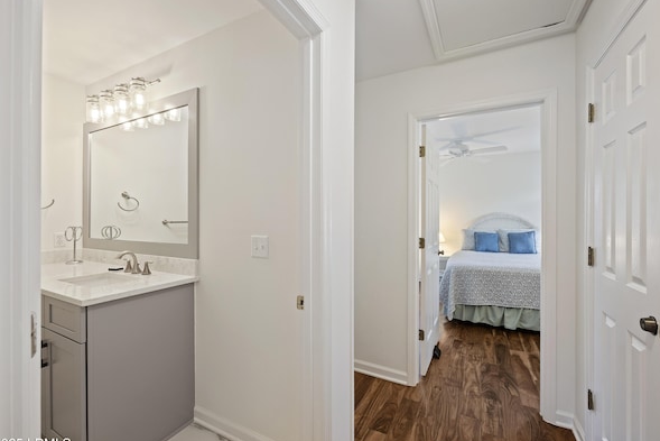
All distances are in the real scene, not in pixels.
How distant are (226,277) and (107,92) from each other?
1724 millimetres

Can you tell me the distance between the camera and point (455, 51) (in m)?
2.00

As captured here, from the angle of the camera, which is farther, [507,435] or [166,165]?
[166,165]

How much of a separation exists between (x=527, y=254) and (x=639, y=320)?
4101 millimetres

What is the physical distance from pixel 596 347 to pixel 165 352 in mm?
2261

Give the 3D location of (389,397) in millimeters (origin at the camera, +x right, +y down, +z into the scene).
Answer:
(422, 1249, 2067)

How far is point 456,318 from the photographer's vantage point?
11.9 feet

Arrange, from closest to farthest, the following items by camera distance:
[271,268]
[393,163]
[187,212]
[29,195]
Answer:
[29,195] → [271,268] → [187,212] → [393,163]

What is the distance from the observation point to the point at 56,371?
156cm

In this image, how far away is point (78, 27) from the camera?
1888 mm

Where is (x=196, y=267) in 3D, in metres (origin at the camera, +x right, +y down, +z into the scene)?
(-0.82, 0.29, 1.88)

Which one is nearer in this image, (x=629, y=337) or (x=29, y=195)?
(x=29, y=195)

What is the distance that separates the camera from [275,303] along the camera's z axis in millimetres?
1556

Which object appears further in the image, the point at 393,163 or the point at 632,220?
the point at 393,163

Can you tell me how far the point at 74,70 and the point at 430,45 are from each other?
2647 millimetres

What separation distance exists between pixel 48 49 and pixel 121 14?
2.73ft

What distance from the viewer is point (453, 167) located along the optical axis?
19.5 ft

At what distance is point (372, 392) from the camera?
2145mm

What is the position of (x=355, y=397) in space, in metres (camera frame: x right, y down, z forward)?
(0.19, 1.26, 2.09)

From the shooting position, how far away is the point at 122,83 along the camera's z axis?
7.53ft

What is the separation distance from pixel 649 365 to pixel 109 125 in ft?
11.0

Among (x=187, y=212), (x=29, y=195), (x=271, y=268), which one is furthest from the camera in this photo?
(x=187, y=212)

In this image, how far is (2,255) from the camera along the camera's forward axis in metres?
0.46
